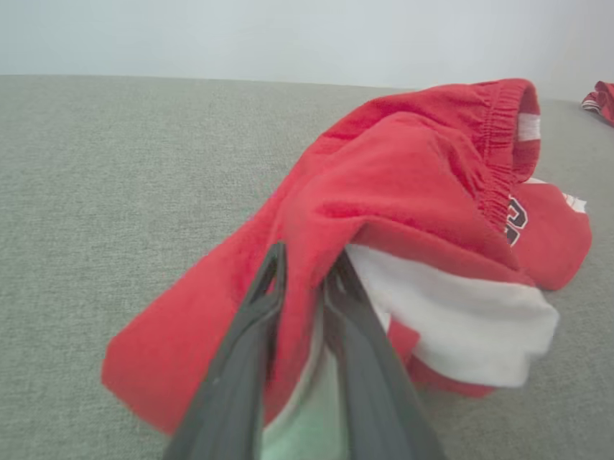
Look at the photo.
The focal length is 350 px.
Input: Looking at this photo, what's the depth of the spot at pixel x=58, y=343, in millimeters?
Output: 144
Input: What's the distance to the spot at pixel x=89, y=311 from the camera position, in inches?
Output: 6.1
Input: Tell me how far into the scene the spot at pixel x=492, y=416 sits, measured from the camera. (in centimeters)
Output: 15.1
